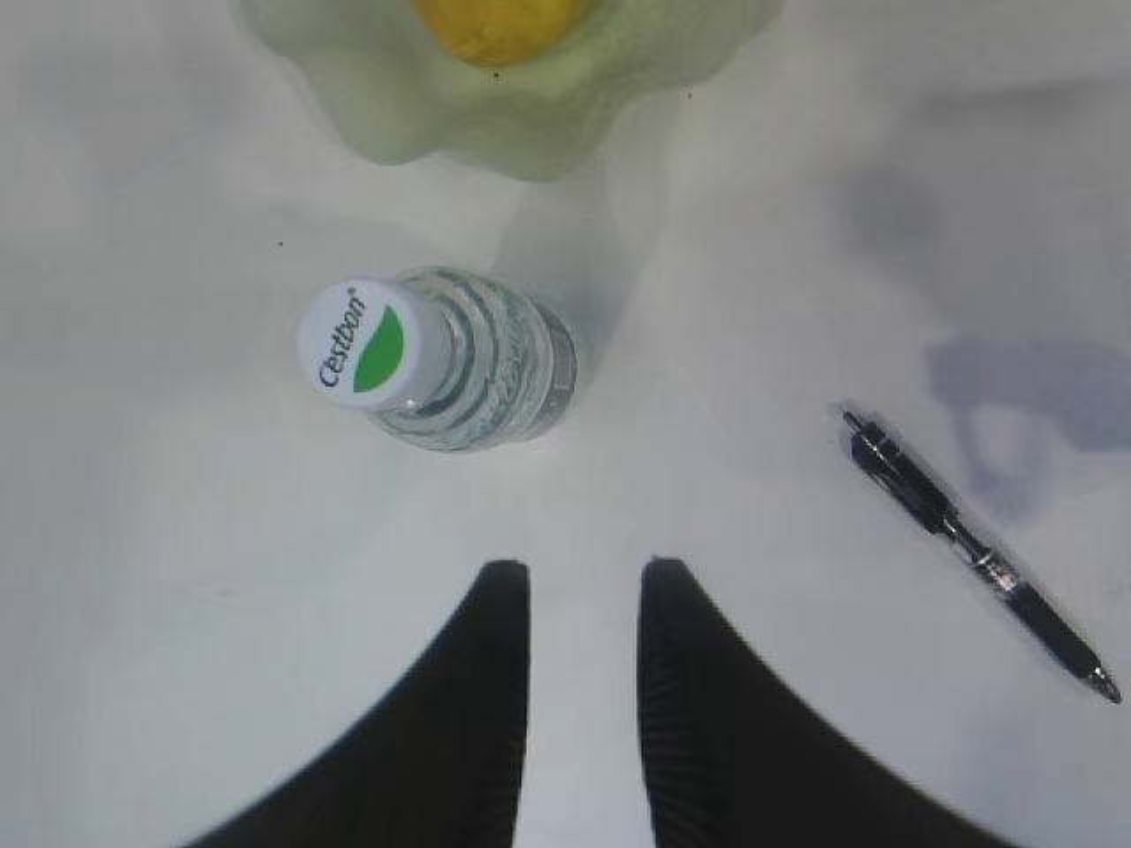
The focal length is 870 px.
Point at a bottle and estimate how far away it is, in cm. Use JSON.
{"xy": [453, 361], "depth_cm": 22.2}
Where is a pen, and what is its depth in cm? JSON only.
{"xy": [877, 454], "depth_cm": 34.8}
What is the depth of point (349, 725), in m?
0.39
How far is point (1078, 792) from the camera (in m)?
0.34
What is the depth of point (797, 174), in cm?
36.1
